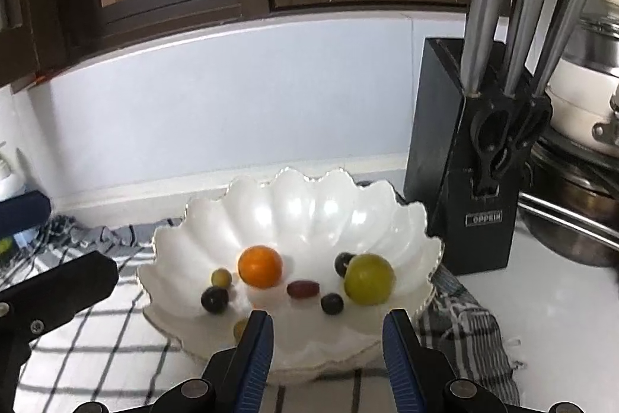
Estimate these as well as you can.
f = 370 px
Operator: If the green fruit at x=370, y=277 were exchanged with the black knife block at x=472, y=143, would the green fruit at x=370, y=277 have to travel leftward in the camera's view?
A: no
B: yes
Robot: A
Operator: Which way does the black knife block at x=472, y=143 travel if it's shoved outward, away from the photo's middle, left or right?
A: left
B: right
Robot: B
